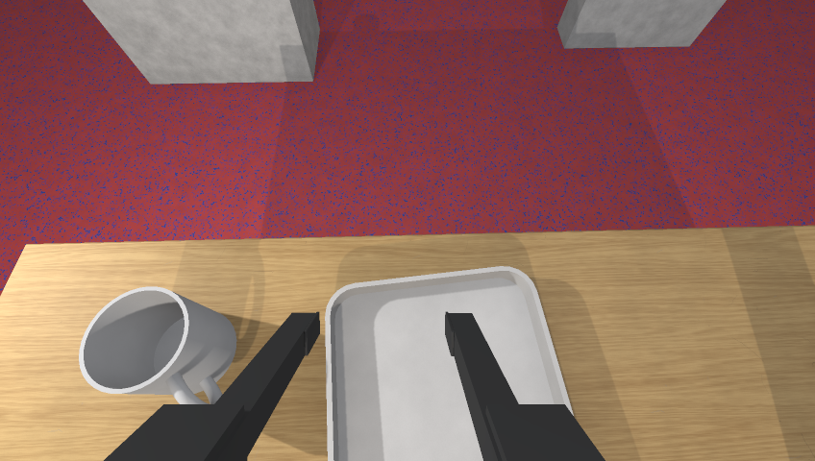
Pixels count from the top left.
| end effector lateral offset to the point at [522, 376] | 5 inches to the right |
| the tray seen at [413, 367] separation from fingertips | 7 inches |
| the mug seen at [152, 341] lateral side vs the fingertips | Left |
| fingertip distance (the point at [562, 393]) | 8 inches |
